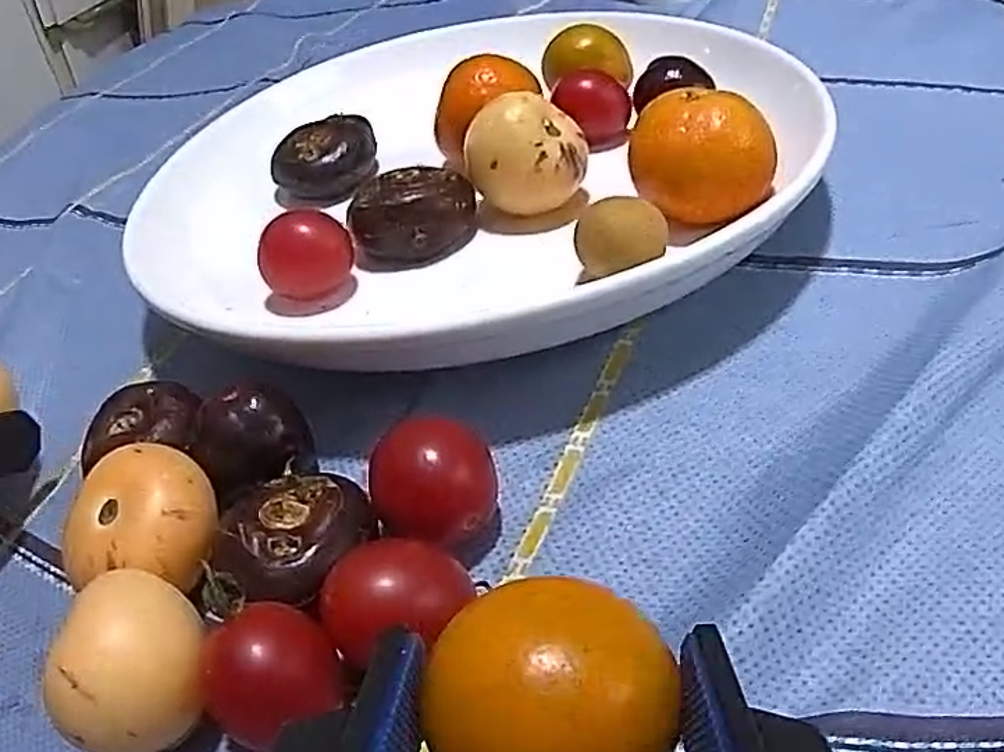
Question: At a constant speed, which of the dark chestnut at (x=406, y=216) or the red tomato at (x=383, y=587) would the camera reach sooner if heading straight for it?
Options: the red tomato | the dark chestnut
Answer: the red tomato

Question: If the screen darkens row by row starting at the top, which of the red tomato at (x=383, y=587) or the dark chestnut at (x=406, y=216) goes dark first?
Options: the red tomato | the dark chestnut
Answer: the dark chestnut

